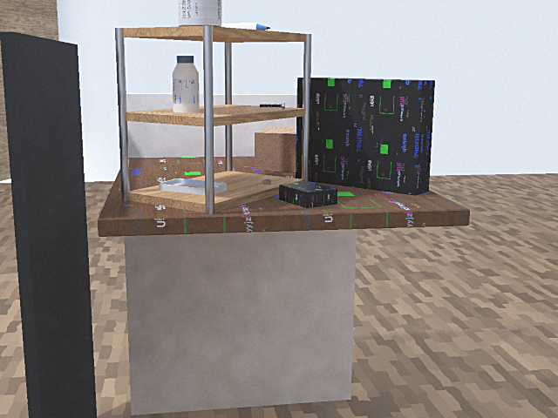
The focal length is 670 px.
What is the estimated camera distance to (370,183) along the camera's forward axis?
1342 millimetres

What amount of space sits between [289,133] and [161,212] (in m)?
0.496

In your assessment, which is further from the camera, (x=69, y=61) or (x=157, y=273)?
(x=157, y=273)

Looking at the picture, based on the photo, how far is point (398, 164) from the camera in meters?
1.298

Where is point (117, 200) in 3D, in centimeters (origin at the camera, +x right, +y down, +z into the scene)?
(-29.1, -1.5, 121.3)

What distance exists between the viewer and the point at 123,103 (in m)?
1.176

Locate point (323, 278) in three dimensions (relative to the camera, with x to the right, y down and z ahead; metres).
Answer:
(0.127, 0.200, 1.939)

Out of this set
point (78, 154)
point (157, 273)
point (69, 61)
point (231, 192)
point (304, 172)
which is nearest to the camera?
point (231, 192)

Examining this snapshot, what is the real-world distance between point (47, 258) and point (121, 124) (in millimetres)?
276

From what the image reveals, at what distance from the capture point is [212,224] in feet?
3.618

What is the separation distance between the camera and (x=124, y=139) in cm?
118.9

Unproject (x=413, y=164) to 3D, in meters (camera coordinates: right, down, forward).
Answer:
(0.256, -0.085, 1.279)

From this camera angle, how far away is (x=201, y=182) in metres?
1.273

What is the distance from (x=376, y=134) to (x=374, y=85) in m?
0.094

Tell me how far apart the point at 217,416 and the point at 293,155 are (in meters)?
0.846

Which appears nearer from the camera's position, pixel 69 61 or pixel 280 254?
pixel 69 61

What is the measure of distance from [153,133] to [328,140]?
585 millimetres

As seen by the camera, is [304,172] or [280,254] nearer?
[304,172]

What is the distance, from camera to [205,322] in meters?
1.910

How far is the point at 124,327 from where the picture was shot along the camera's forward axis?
2568mm

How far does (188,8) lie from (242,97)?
68.0cm

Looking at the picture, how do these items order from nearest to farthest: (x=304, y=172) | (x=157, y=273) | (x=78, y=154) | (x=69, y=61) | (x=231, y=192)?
(x=231, y=192)
(x=304, y=172)
(x=69, y=61)
(x=78, y=154)
(x=157, y=273)

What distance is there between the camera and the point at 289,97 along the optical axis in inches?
71.41
